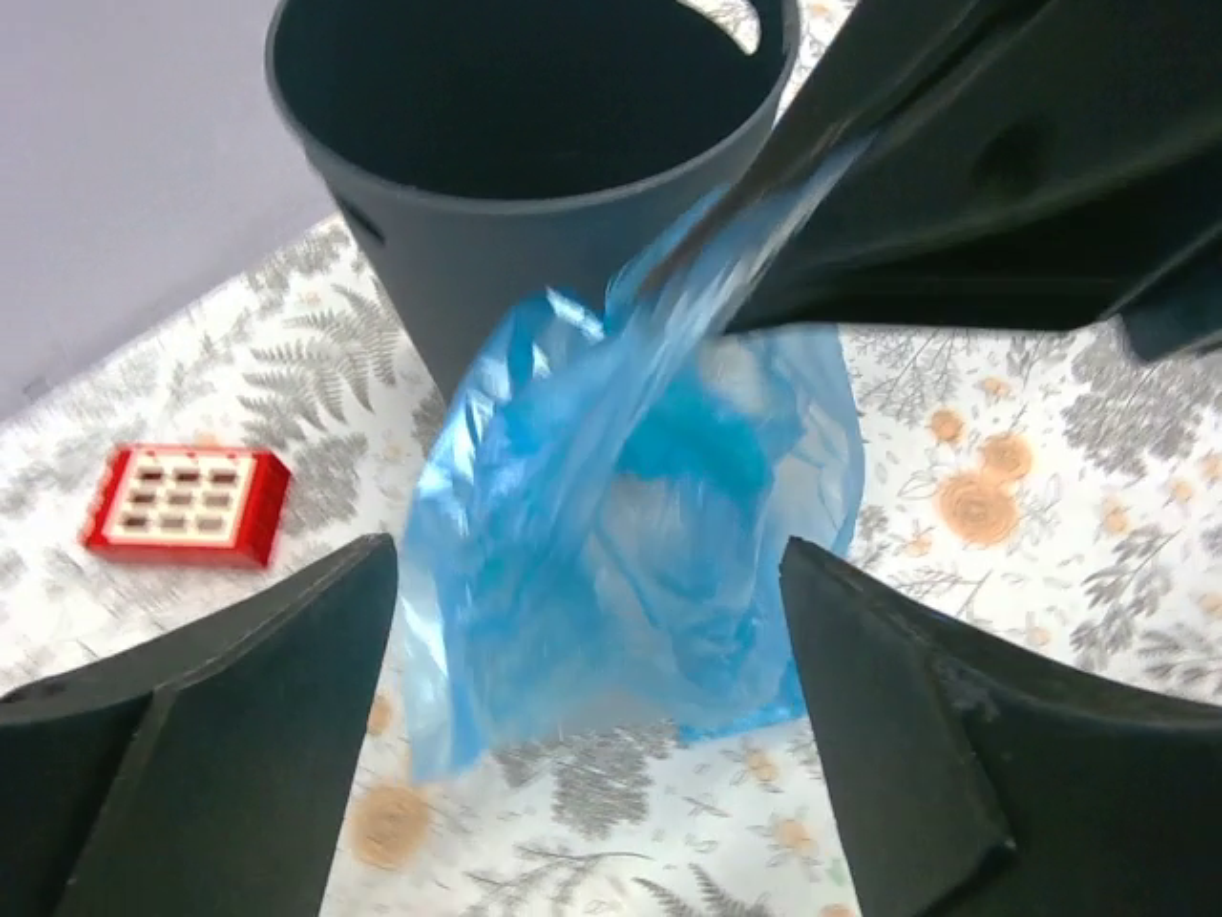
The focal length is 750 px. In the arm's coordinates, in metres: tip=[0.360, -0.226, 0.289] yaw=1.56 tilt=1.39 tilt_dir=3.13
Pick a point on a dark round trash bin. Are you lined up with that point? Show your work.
Dark round trash bin: pixel (499, 144)
Going straight down, the gripper lands at: (604, 754)
Offset right in the picture ≈ -0.056 m
Offset up in the picture ≈ 0.294 m
Picture right, in the arm's axes = (cos(yaw), sin(yaw)) = (cos(1.56), sin(1.56)) = (0.011, 1.000)
Picture up, in the arm's axes = (-sin(yaw), cos(yaw)) = (-1.000, 0.011)
Move = offset right × picture right + offset up × picture up = -0.056 × (0.011, 1.000) + 0.294 × (-1.000, 0.011) = (-0.295, -0.053) m
New position = tip + move = (0.360, -0.226) + (-0.295, -0.053) = (0.065, -0.279) m
Length of the move = √((-0.295)² + (-0.053)²) = 0.300 m
Lined up (within 0.02 m)? 0.300 ≥ 0.02, so no
